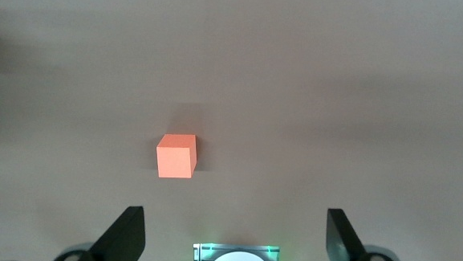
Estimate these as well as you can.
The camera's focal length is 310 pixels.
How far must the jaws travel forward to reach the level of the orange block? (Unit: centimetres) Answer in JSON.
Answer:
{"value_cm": 39.4}
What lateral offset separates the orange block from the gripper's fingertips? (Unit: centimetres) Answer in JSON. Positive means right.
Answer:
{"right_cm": -13.7}
